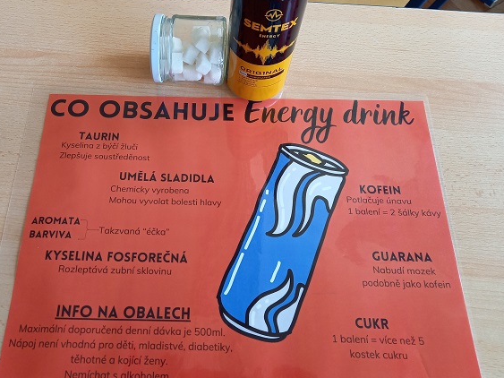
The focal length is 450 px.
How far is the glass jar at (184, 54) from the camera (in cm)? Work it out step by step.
Opposite edges: (149, 50), (227, 50)
Real span ≈ 8.2 cm
Span in the image = 227 − 149 = 78 px
Distance = focal length × real span ÷ span in the image = 450 × 8.2 ÷ 78 = 47.3 cm
